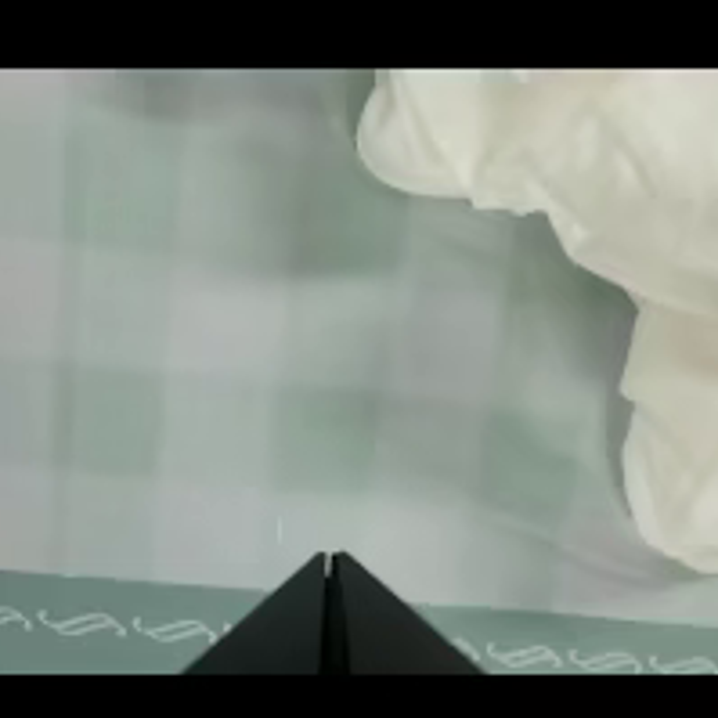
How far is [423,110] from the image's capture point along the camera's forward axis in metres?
0.307

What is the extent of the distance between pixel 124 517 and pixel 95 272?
9.7 centimetres

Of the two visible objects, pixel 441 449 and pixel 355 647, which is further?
pixel 441 449

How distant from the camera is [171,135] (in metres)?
0.301

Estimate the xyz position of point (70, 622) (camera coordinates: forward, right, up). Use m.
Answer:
(0.325, -0.117, -0.107)

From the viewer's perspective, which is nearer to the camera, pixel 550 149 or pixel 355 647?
pixel 355 647

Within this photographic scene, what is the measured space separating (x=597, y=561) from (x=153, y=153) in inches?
9.48

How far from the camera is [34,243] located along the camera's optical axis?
0.988 ft

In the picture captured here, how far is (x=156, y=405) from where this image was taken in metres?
0.317

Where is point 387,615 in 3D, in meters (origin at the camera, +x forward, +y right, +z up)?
(0.154, 0.006, -0.048)

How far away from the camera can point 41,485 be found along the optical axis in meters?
0.316

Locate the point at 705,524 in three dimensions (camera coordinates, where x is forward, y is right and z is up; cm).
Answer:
(34.4, 14.2, -6.9)

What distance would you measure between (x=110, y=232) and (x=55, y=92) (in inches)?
1.99

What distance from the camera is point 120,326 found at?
311mm

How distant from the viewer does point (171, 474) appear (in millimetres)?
322

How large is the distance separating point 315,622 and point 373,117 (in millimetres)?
207

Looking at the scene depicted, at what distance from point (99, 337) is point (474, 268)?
14.6 cm

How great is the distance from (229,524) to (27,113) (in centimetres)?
16.9

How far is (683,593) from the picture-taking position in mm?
356

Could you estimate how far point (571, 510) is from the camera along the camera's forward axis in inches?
13.51
